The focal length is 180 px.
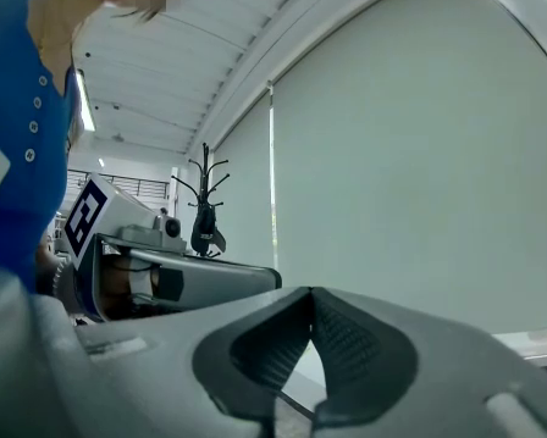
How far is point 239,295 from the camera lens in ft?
0.404

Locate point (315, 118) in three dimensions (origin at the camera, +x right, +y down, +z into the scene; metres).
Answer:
(0.264, -0.670, 1.096)

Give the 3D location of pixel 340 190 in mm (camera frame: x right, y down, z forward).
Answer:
(357, -149, 942)

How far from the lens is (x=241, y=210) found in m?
1.962

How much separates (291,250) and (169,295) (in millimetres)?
1183

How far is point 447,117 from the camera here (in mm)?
467

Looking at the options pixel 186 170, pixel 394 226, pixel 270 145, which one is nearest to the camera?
pixel 394 226

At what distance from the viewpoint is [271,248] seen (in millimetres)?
1480

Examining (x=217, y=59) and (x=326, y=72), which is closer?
(x=326, y=72)

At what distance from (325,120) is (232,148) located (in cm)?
154.8

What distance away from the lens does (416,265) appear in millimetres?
610

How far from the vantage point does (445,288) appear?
511 mm

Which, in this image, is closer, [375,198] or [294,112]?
[375,198]

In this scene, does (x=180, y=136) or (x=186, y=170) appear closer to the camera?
(x=180, y=136)

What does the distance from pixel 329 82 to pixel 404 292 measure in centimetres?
131.7

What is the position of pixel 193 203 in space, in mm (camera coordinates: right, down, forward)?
(-1360, -245, 3106)

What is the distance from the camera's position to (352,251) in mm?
874

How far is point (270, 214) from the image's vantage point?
1.505 meters

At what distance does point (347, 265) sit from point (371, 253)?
0.158 meters

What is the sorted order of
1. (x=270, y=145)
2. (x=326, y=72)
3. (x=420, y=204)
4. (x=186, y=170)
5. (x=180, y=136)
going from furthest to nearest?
(x=186, y=170), (x=180, y=136), (x=270, y=145), (x=326, y=72), (x=420, y=204)

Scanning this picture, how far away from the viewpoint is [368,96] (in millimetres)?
768

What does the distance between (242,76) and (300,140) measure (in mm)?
1188

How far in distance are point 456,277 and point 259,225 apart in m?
1.419
